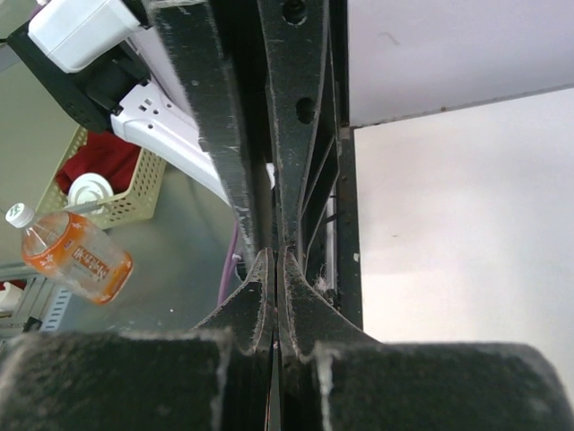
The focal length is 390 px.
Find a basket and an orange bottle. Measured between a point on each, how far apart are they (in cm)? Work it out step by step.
Basket: pixel (127, 206), depth ~ 68.4 cm
Orange bottle: pixel (69, 250), depth ~ 53.9 cm
Difference in the image plane ~ 6.9 cm
Depth difference = 68.4 - 53.9 = 14.5 cm
Total distance = sqrt(difference in the image plane**2 + depth difference**2) = sqrt(6.9**2 + 14.5**2) = 16.1 cm
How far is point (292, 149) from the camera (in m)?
0.145
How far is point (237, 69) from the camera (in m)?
0.137
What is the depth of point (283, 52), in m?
0.128
